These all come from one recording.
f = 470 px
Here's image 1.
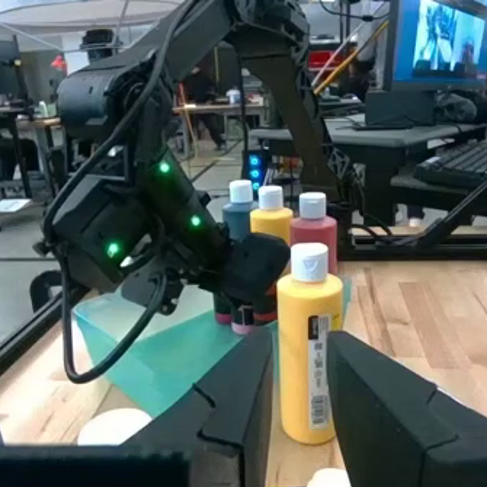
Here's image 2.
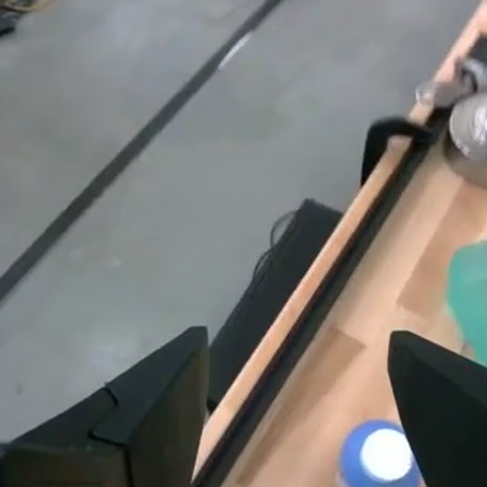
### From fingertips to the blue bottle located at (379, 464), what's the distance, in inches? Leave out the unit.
7.4

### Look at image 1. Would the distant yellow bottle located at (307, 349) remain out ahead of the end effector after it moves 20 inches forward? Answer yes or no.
No.

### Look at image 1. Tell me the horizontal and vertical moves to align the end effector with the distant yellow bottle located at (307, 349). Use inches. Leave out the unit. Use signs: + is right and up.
1.1, -5.0

